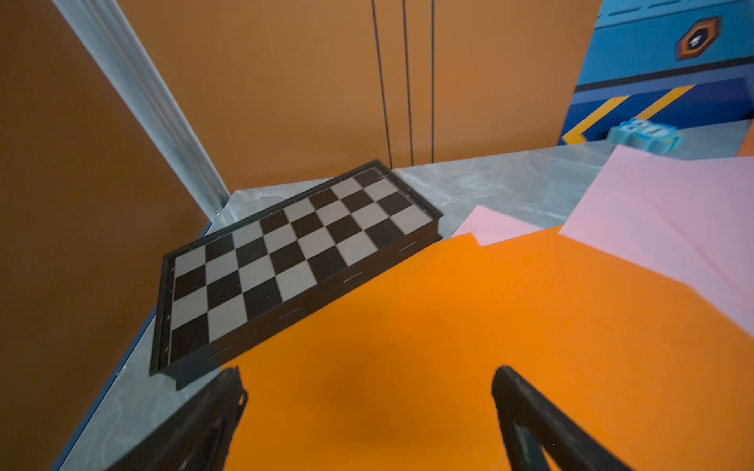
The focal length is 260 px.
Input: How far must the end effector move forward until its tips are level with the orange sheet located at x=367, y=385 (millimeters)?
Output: I'd say 83 millimeters.
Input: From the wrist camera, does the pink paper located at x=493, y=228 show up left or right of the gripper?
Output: Right, I think.
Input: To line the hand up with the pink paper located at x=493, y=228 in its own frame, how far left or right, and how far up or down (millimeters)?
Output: The alignment correction needed for the pink paper located at x=493, y=228 in gripper coordinates is 151 millimeters right and 53 millimeters down.
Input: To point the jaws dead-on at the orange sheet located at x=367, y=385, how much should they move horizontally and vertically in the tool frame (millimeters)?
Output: You'd move 1 millimeter to the left and 123 millimeters down.
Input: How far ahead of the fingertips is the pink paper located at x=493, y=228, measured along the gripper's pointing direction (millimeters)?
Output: About 226 millimeters along the axis.
